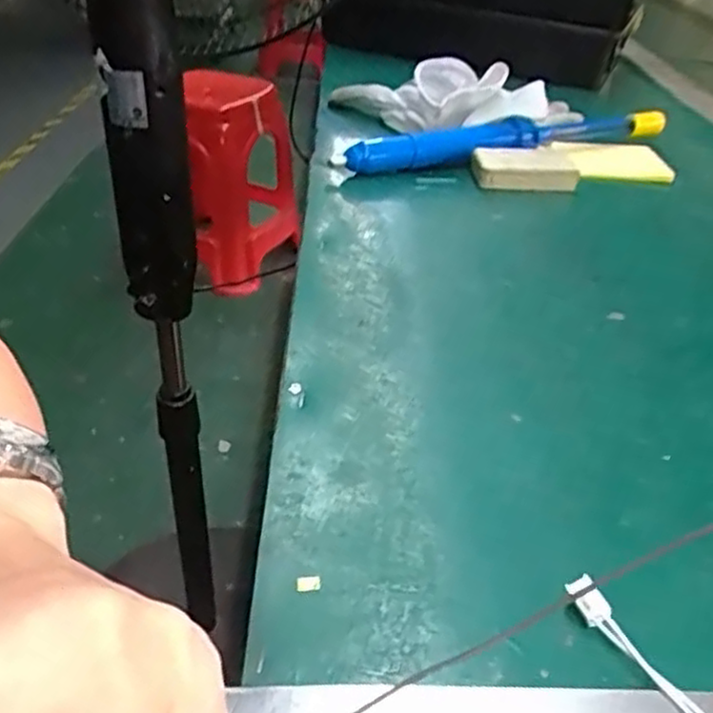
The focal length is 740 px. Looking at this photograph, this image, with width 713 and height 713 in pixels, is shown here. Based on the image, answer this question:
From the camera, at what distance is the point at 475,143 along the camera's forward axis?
1.951 feet

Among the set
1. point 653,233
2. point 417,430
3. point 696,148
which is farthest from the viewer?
point 696,148

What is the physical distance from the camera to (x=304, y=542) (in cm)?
27.0

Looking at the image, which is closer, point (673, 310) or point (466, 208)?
point (673, 310)

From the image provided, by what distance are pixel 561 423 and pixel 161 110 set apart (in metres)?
0.456

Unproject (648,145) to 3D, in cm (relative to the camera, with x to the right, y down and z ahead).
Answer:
(26.3, -19.0, 66.5)

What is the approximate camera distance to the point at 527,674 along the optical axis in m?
0.232

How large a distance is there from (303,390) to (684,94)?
73.9cm

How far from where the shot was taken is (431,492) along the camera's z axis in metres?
0.296

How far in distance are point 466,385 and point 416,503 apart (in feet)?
0.295

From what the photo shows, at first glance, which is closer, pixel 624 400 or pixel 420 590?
pixel 420 590

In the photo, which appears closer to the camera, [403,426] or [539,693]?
[539,693]

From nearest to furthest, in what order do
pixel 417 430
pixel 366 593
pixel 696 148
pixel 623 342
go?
pixel 366 593, pixel 417 430, pixel 623 342, pixel 696 148

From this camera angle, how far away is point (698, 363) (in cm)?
37.8

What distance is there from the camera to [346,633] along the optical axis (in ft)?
0.786

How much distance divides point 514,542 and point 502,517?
0.041 feet

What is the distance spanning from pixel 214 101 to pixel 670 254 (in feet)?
5.207

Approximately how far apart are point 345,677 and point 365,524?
2.51 inches

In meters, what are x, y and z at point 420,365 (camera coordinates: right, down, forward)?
(0.033, 0.005, 0.378)

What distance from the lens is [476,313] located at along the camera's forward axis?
415mm

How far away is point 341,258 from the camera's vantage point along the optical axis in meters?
0.462

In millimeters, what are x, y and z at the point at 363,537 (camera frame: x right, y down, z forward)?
(3, 67, 275)

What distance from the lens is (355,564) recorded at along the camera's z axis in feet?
0.864
